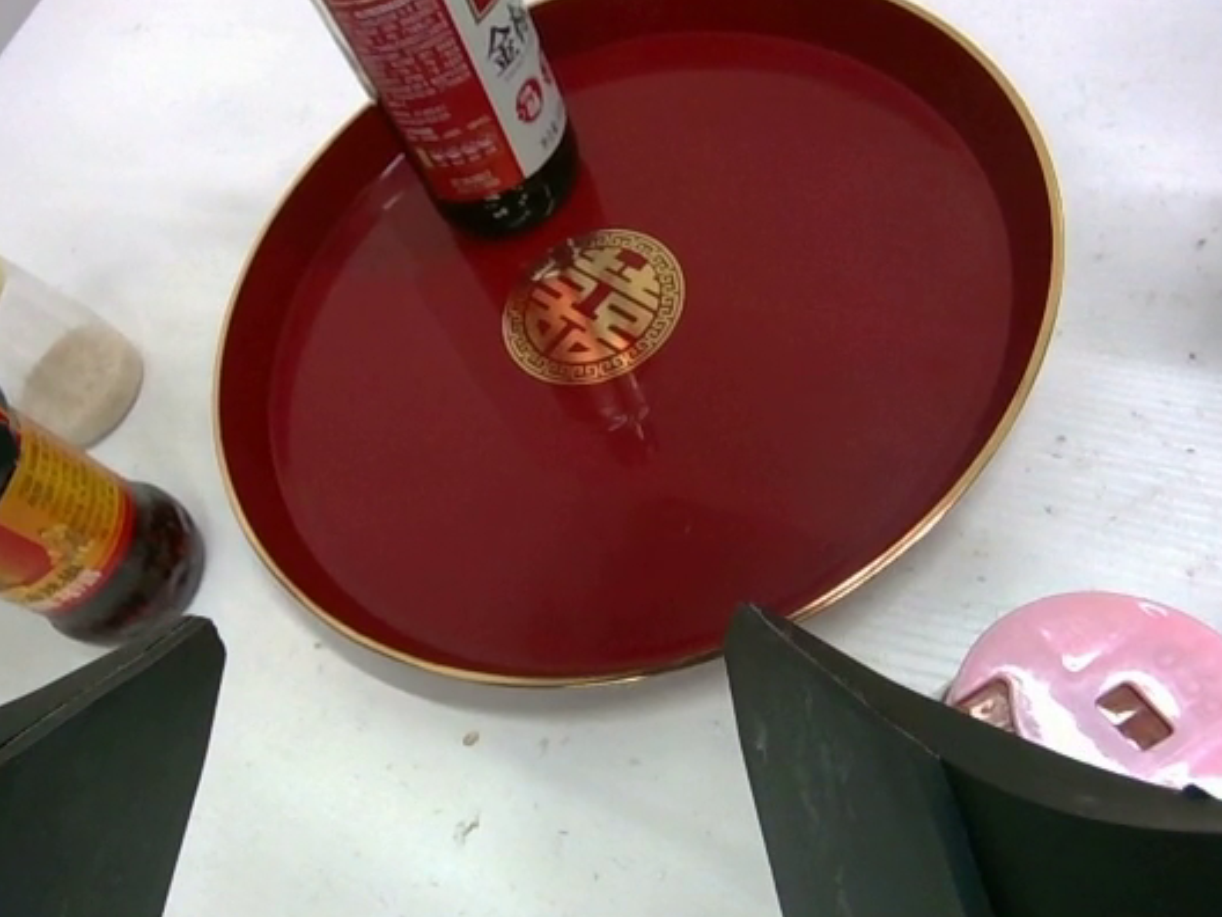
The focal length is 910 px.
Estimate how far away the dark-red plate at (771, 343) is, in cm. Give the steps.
True size ≈ 29.0 cm
Edge pixels: (264, 560), (1018, 99)
Size in the image = √((1018 - 264)² + (560 - 99)²) = 884 px
Depth = focal length × true size / size in the image = 910 × 29.0 / 884 = 29.9 cm
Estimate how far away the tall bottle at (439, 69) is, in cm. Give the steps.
True size ≈ 5.8 cm
Edge pixels: (379, 106), (528, 16)
Size in the image = √((528 - 379)² + (106 - 16)²) = 174 px
Depth = focal length × true size / size in the image = 910 × 5.8 / 174 = 30.3 cm
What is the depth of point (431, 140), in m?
0.321
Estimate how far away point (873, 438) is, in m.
0.279
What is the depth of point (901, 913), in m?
0.084
